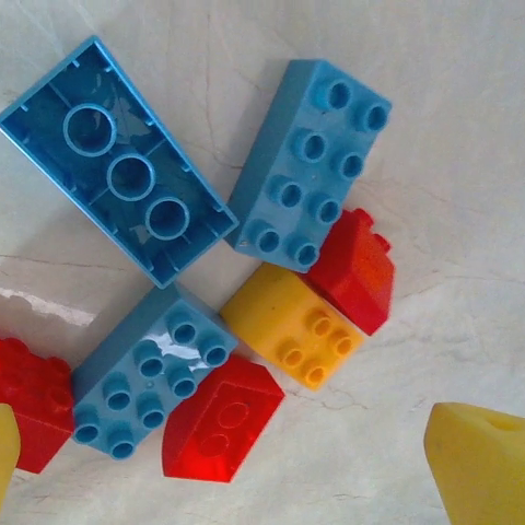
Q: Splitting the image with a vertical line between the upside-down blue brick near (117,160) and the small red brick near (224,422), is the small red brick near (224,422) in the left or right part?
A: Right.
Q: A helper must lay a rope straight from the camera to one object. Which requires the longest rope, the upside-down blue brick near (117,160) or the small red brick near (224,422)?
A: The small red brick.
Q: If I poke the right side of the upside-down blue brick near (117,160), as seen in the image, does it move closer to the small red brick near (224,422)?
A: No.
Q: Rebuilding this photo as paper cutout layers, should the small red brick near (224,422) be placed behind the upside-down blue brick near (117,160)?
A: Yes.
